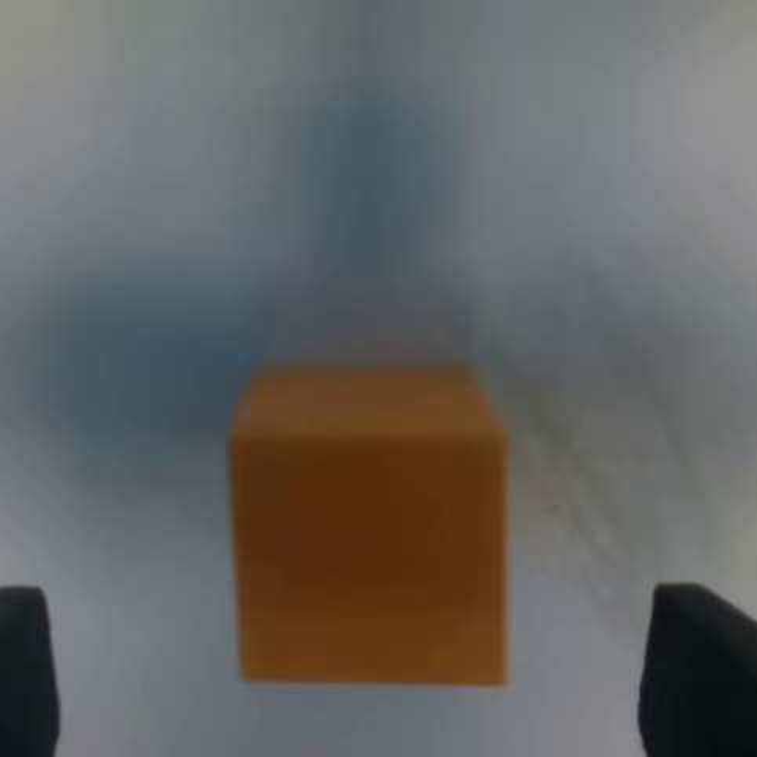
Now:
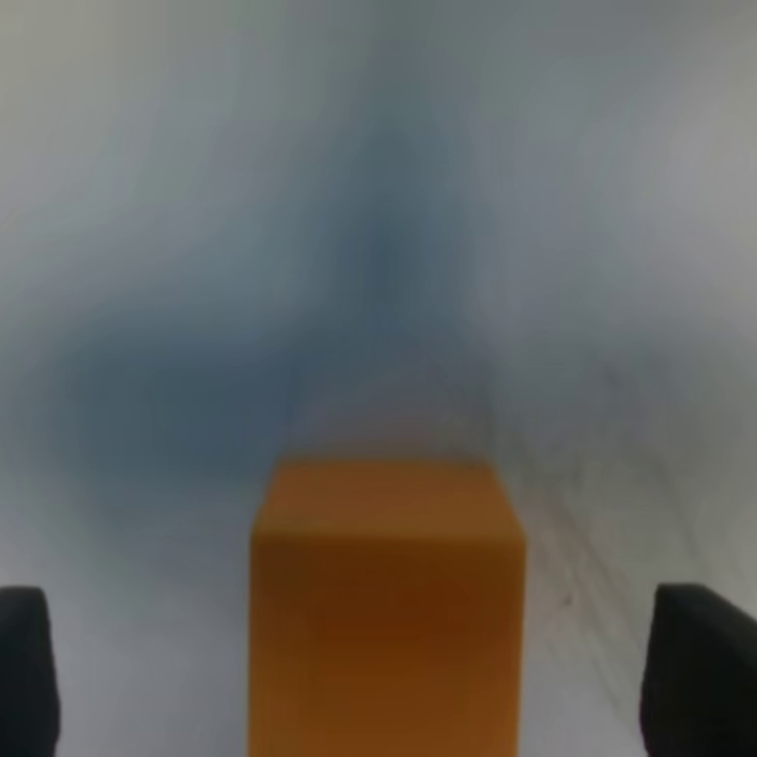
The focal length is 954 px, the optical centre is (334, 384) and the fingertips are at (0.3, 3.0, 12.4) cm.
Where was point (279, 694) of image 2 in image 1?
[263, 604]
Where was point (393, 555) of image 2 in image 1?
[371, 457]
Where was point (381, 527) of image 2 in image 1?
[358, 430]
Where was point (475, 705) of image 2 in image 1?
[461, 612]
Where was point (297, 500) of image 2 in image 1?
[274, 407]
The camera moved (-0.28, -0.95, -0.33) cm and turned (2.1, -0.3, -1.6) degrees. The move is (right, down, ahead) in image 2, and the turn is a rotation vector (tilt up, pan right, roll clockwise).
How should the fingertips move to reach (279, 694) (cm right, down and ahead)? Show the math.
In image 1: (263, 604)
Lens distortion: small
With the camera's turn undone = (263, 604) rotated by (-2.1, 0.3, 1.6) degrees = (261, 639)
Shift in y = 639 - 694 = -55 px
Pixels from centre = 639 - 384 = 255 px
Depth = (focal length * move down - pixels from centre * move ahead) / shift = (954 * (-0.95) - 255 * (-0.33)) / (-55) = (-906.3 - (-84.15)) / (-55) = -822.15 / (-55) = 14.9 cm
Right of the camera = (x - centre x) * depth / focal length = (279 - 334) * 14.9 / 954 = -0.9 cm
Down from the camera = (y - centre y) * depth / focal length = (694 - 384) * 14.9 / 954 = 4.8 cm
From the fingertips = (right, down, depth) - fingertips = (-0.9, 4.8, 14.9) - (0.3, 3.0, 12.4) = (-1.2, 1.8, 2.5) cm
Would closing now pinch that exact spot? no
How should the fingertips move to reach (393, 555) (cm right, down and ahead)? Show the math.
In image 1: (371, 457)
Lens distortion: small
With the camera's turn undone = (371, 457) rotated by (-2.1, 0.3, 1.6) degrees = (374, 493)
Shift in y = 493 - 555 = -62 px
Pixels from centre = 493 - 384 = 109 px
Depth = (focal length * move down - pixels from centre * move ahead) / shift = (954 * (-0.95) - 109 * (-0.33)) / (-62) = (-906.3 - (-35.97)) / (-62) = -870.33 / (-62) = 14.0 cm
Right of the camera = (x - centre x) * depth / focal length = (393 - 334) * 14.0 / 954 = 0.9 cm
Down from the camera = (y - centre y) * depth / focal length = (555 - 384) * 14.0 / 954 = 2.5 cm
From the fingertips = (right, down, depth) - fingertips = (0.9, 2.5, 14.0) - (0.3, 3.0, 12.4) = (0.6, -0.5, 1.6) cm
Would closing now pinch that exact spot? no
